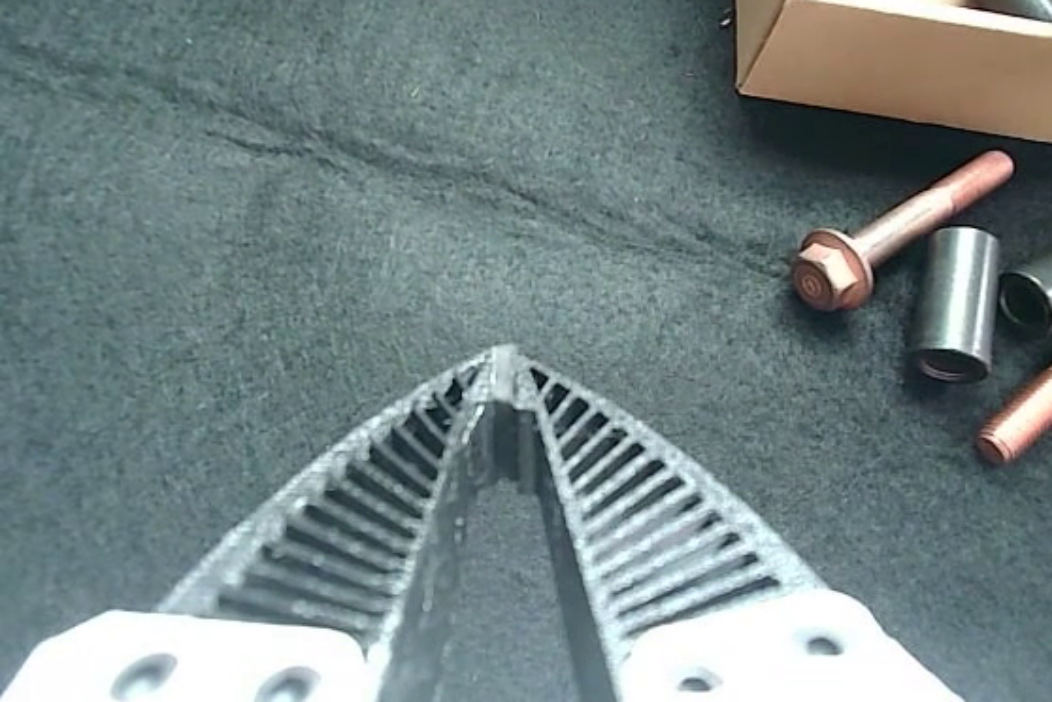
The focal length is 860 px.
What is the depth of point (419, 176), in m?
0.213
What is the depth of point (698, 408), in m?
0.195
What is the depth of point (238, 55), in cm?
22.0
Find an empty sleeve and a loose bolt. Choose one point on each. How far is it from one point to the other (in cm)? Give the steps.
Empty sleeve: pixel (951, 302), depth ≈ 20.9 cm
Loose bolt: pixel (907, 225), depth ≈ 21.9 cm
Gap across the image ≈ 2.0 cm
Depth gap = 21.9 − 20.9 = 1.0 cm
Total distance = √(gap across the image² + depth gap²) = √(2.0² + 1.0²) = 2.2 cm
